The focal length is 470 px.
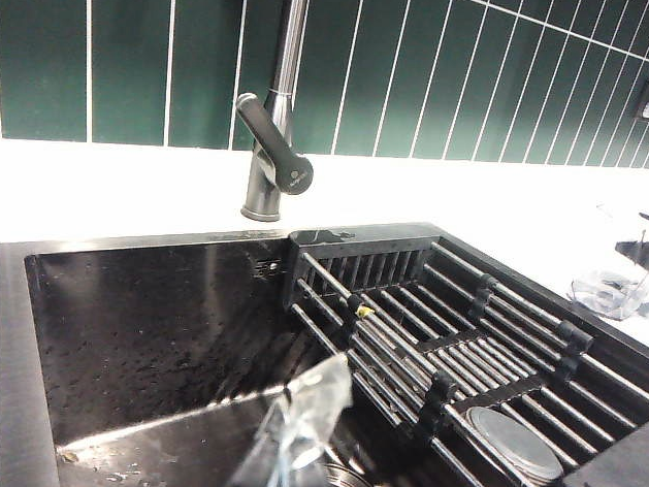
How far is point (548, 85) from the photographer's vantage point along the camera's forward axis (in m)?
0.850

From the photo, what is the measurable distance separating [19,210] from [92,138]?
102 millimetres

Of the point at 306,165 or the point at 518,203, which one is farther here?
the point at 518,203

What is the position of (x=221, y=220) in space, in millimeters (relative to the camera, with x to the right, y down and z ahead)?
(-114, -26, 517)

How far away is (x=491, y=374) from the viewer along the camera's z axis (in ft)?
1.524

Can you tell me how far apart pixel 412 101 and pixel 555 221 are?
0.325 meters

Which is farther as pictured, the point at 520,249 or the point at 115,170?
the point at 520,249

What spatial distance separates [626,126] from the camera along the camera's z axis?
3.477 ft

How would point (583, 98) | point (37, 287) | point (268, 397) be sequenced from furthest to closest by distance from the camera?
1. point (583, 98)
2. point (268, 397)
3. point (37, 287)

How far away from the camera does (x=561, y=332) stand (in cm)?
45.3

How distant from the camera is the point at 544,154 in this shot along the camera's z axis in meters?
0.937

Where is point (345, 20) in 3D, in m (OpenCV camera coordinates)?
(0.026, -0.279, 0.586)

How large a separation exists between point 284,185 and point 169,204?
147 millimetres

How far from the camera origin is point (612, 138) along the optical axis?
3.450 ft

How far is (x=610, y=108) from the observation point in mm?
996

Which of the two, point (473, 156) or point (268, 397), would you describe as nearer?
point (268, 397)

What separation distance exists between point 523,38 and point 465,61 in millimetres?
131

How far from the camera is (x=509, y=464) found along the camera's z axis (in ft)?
0.966

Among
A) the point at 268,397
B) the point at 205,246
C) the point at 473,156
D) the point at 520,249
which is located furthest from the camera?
the point at 473,156

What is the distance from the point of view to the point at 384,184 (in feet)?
2.373

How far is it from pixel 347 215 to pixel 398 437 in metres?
0.308

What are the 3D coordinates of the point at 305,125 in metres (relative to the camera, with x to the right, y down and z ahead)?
(-0.025, -0.157, 0.621)

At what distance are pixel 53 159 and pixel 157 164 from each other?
10.0 cm
